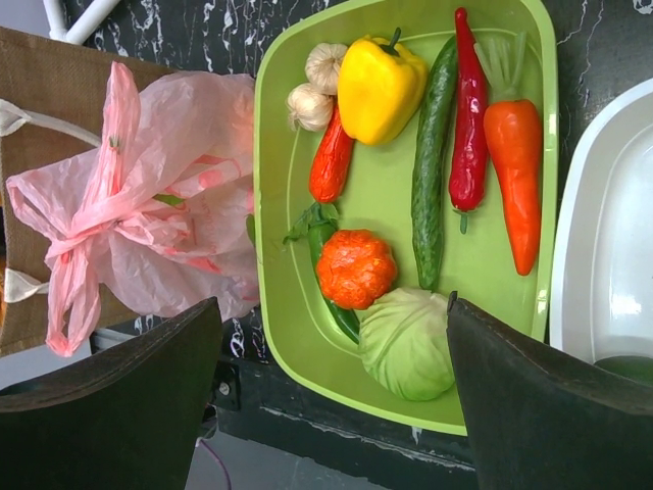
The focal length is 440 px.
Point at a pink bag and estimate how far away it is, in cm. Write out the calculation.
Pixel: (138, 206)
Edge pixels: (28, 224), (251, 171)
Span in pixels = √((251 − 28)² + (224 − 171)²) = 229 px
Real span ≈ 21.1 cm
Depth = focal length × real span ÷ span in pixels = 440 × 21.1 ÷ 229 = 40.5 cm
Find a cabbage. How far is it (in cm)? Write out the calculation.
Pixel: (402, 342)
Edge pixels: (399, 289), (410, 399)
Span in pixels = √((410 − 399)² + (399 − 289)²) = 111 px
Real span ≈ 9.6 cm
Depth = focal length × real span ÷ span in pixels = 440 × 9.6 ÷ 111 = 38.1 cm
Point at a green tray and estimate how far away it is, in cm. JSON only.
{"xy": [311, 349], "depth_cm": 49.0}
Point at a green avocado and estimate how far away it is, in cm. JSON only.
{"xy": [648, 372], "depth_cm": 31.0}
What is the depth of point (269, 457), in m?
0.618
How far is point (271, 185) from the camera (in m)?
0.464
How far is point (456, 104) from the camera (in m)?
0.389
